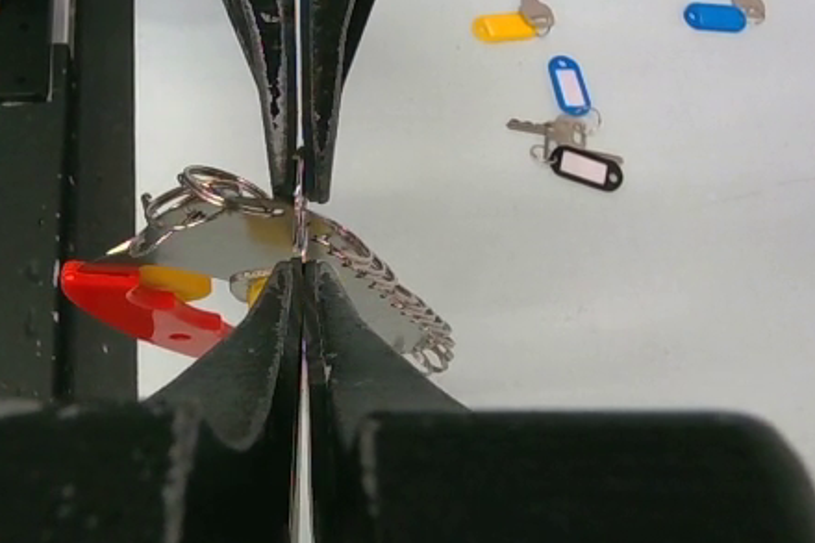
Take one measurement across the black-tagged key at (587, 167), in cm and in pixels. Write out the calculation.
Actual span ≈ 4.9 cm
Opposite edges: (551, 156), (624, 179)
Span in pixels = √((624 − 551)² + (179 − 156)²) = 77 px
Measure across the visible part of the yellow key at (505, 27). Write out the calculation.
Actual span ≈ 4.3 cm
Opposite edges: (473, 27), (532, 27)
Span in pixels = 532 − 473 = 59 px
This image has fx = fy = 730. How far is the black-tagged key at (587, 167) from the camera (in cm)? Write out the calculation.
Distance = focal length × actual span ÷ span in pixels = 730 × 4.9 ÷ 77 = 46.5 cm
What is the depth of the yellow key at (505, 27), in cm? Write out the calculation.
Distance = focal length × actual span ÷ span in pixels = 730 × 4.3 ÷ 59 = 53.2 cm
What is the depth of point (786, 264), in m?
0.453
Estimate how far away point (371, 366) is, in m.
0.090
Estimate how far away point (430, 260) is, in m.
0.425
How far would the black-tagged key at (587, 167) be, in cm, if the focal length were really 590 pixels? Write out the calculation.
Distance = focal length × actual span ÷ span in pixels = 590 × 4.9 ÷ 77 = 37.5 cm
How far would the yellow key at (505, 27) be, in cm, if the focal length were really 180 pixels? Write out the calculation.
Distance = focal length × actual span ÷ span in pixels = 180 × 4.3 ÷ 59 = 13.1 cm
